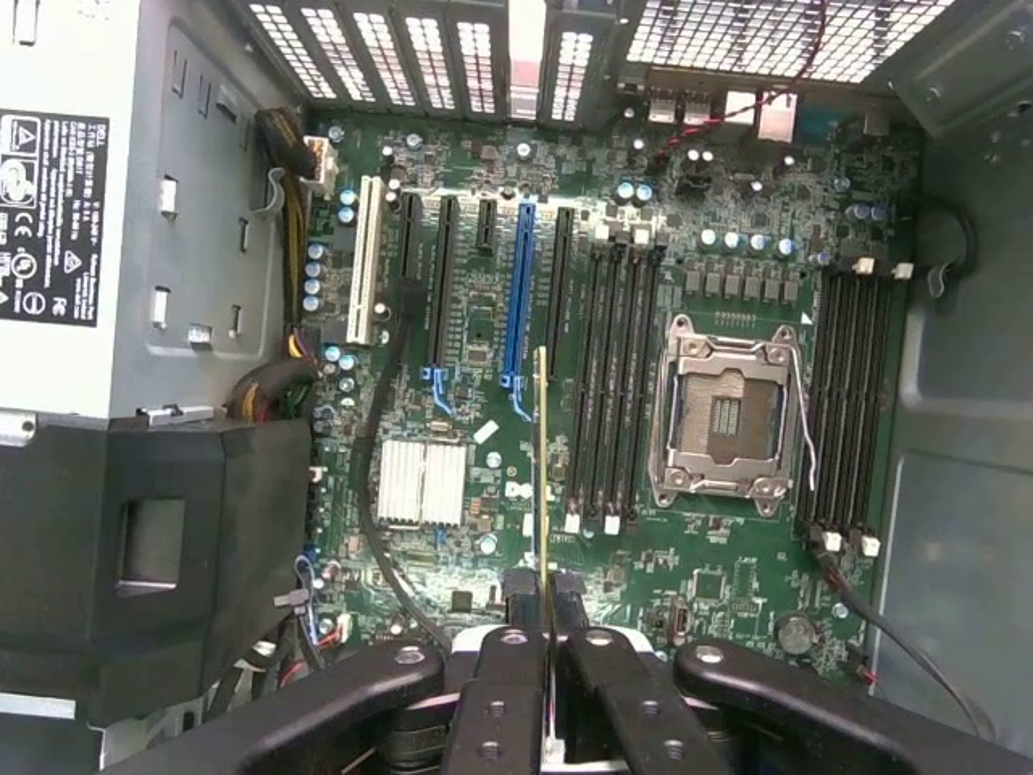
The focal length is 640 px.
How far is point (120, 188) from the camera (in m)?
0.196
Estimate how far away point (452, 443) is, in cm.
34.2
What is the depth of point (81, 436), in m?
0.194
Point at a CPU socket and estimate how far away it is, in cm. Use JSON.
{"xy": [727, 404], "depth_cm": 33.9}
